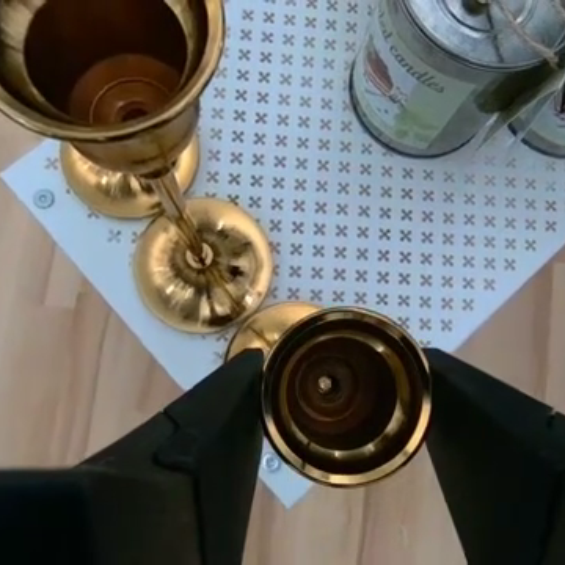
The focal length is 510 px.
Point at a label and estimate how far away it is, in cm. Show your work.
Location: (410, 99)
Endpoints: (364, 44), (444, 127)
Apparent span = sqrt((444 - 364)**2 + (127 - 44)**2) = 115 px
True span ~ 5.1 cm
Depth = focal length * true span / apparent span = 510 * 5.1 / 115 = 22.6 cm
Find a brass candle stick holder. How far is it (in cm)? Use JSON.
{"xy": [93, 69], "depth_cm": 8.4}
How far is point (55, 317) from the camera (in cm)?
37.7
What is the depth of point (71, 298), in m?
0.380
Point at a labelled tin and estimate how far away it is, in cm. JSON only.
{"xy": [444, 65], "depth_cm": 18.9}
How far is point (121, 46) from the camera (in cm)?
8.3
